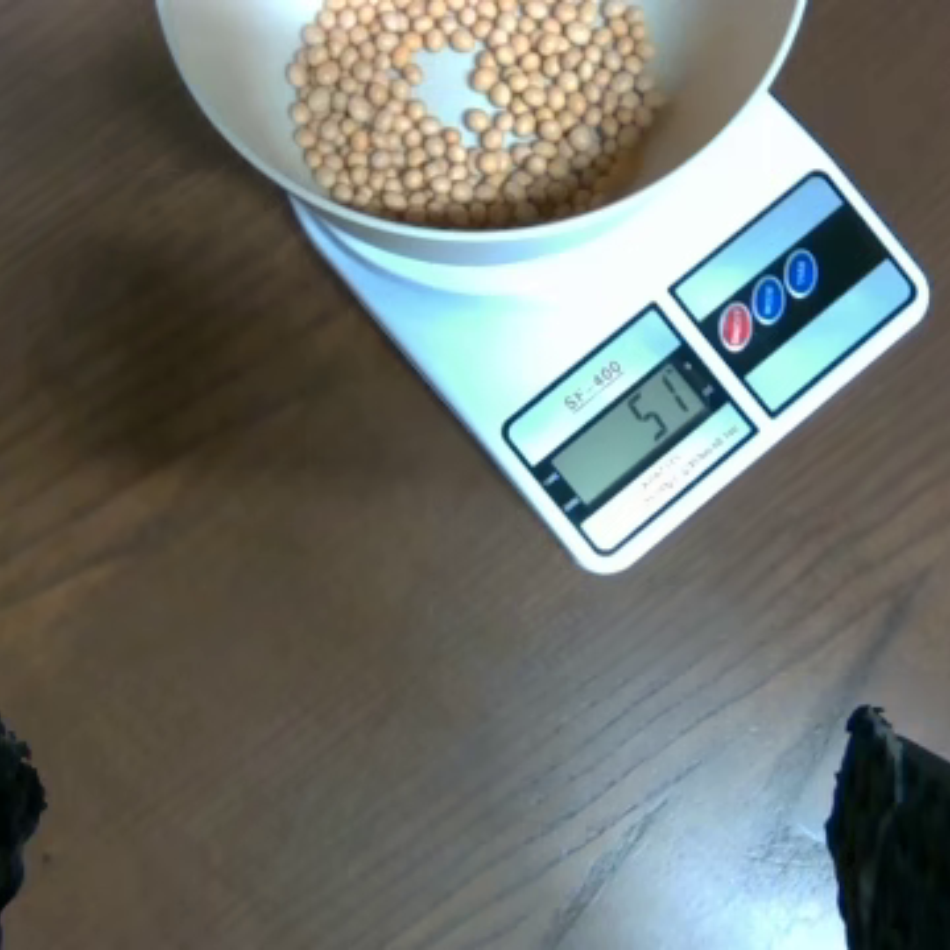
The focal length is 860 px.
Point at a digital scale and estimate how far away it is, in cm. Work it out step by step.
Pixel: (629, 357)
Edge pixels: (444, 399), (787, 113)
Size in pixels = √((787 − 444)² + (399 − 113)²) = 447 px
True size ≈ 15.4 cm
Distance = focal length × true size / size in pixels = 860 × 15.4 / 447 = 29.6 cm
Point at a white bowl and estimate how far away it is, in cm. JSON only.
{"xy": [716, 80], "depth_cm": 24.0}
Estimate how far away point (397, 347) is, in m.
0.310
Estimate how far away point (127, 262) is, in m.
0.317
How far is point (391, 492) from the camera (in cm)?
30.3
